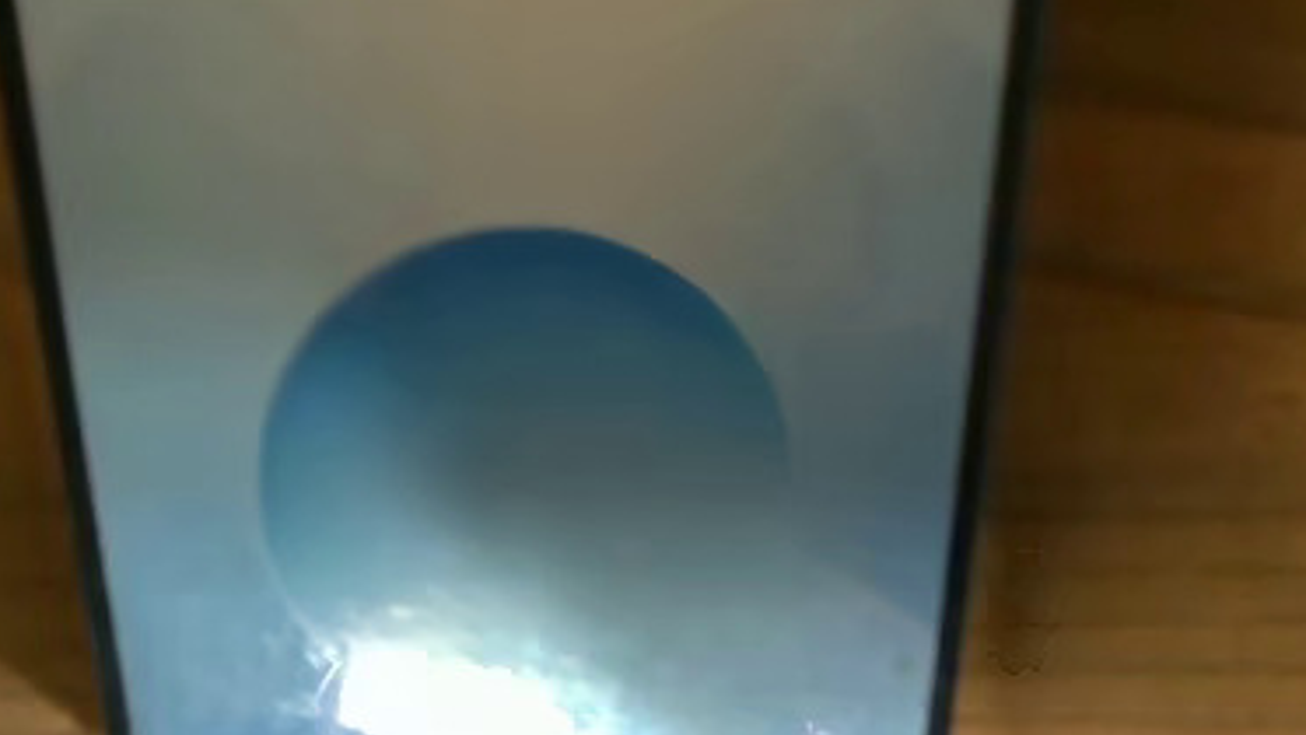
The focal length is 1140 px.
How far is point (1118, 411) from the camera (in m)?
0.099
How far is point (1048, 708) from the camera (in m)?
0.110
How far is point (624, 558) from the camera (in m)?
0.097
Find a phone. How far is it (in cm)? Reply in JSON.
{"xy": [519, 152], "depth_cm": 8.5}
